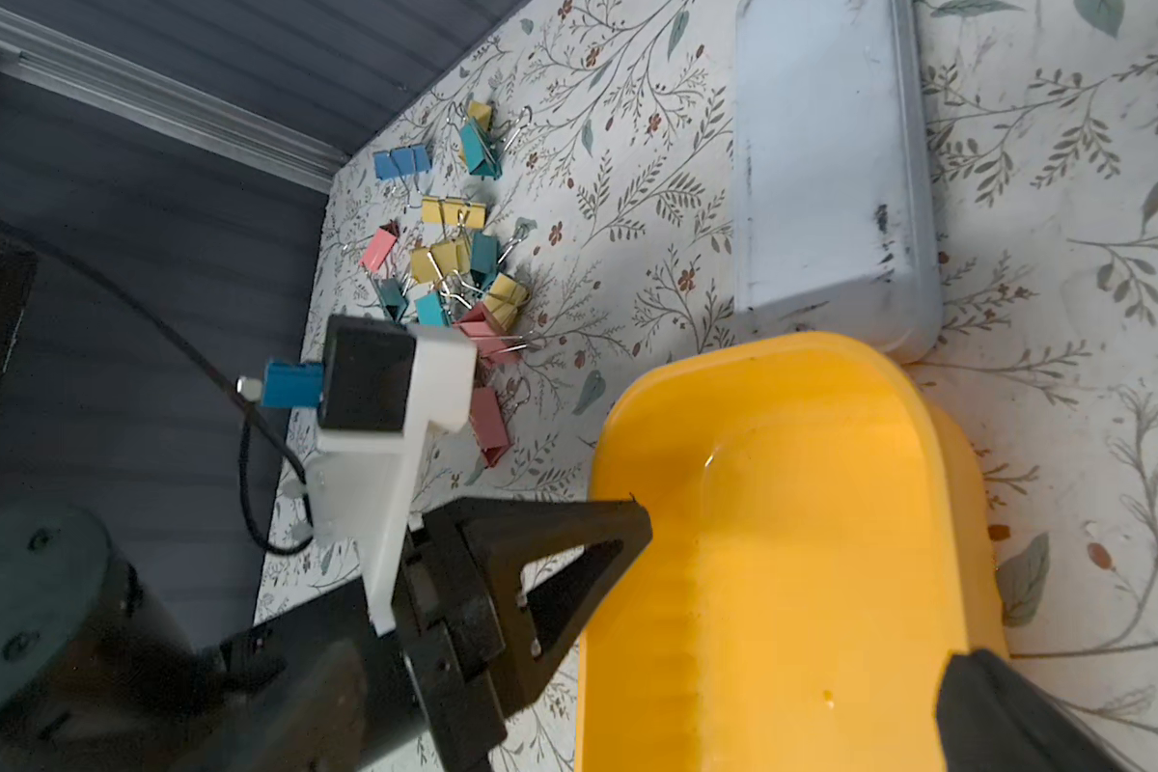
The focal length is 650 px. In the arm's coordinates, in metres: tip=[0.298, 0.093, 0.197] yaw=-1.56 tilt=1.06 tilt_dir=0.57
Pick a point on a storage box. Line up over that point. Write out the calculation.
Storage box: pixel (812, 598)
Spot straight below the gripper: (1035, 632)
Offset right in the image: about -0.081 m
Offset up in the image: about 0.009 m
Image right, in the arm's axes = (cos(yaw), sin(yaw)) = (cos(-1.56), sin(-1.56)) = (0.011, -1.000)
Image up, in the arm's axes = (-sin(yaw), cos(yaw)) = (1.000, 0.011)
Move = offset right * image right + offset up * image up = -0.081 * (0.011, -1.000) + 0.009 * (1.000, 0.011) = (0.008, 0.081) m
Goal = tip + move = (0.298, 0.093) + (0.008, 0.081) = (0.306, 0.174) m
Length of the move = sqrt(0.008^2 + 0.081^2) = 0.081 m
Lined up to begin with (within 0.02 m)? 0.081 >= 0.02, so no
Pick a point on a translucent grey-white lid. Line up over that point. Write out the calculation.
Translucent grey-white lid: pixel (825, 145)
Spot straight below the gripper: (1035, 632)
Offset right in the image: about -0.042 m
Offset up in the image: about 0.184 m
Image right, in the arm's axes = (cos(yaw), sin(yaw)) = (cos(-1.56), sin(-1.56)) = (0.011, -1.000)
Image up, in the arm's axes = (-sin(yaw), cos(yaw)) = (1.000, 0.011)
Move = offset right * image right + offset up * image up = -0.042 * (0.011, -1.000) + 0.184 * (1.000, 0.011) = (0.184, 0.044) m
Goal = tip + move = (0.298, 0.093) + (0.184, 0.044) = (0.482, 0.137) m
Length of the move = sqrt(0.184^2 + 0.044^2) = 0.189 m
Lined up to begin with (within 0.02 m)? 0.189 >= 0.02, so no
